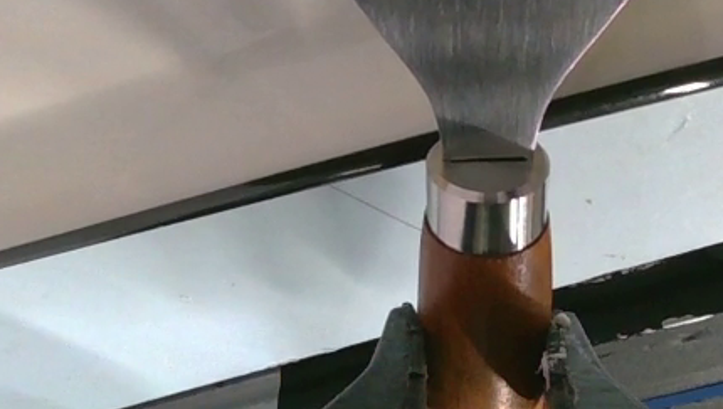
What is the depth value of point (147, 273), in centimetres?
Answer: roughly 19.1 cm
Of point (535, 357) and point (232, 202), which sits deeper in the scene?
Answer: point (232, 202)
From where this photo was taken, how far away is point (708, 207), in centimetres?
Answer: roughly 16.2 cm
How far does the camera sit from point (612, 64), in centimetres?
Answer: roughly 11.5 cm
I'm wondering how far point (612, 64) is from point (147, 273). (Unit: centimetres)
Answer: roughly 12.7 cm
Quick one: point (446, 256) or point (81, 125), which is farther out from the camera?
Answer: point (81, 125)
